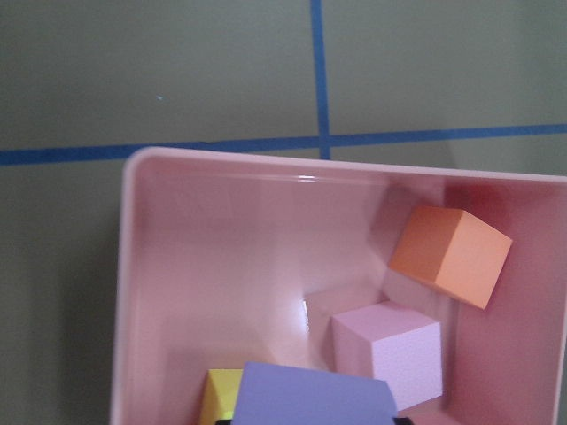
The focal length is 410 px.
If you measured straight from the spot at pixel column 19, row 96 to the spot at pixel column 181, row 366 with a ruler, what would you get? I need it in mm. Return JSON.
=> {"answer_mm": 221}
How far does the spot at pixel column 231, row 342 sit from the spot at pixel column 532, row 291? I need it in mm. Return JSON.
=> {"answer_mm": 253}
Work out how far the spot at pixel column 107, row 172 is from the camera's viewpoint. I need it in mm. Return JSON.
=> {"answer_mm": 288}
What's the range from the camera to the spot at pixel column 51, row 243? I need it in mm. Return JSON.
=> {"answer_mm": 279}
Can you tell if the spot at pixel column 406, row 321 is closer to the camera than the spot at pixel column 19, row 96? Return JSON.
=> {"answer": false}
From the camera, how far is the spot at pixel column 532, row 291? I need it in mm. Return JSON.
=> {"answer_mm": 344}
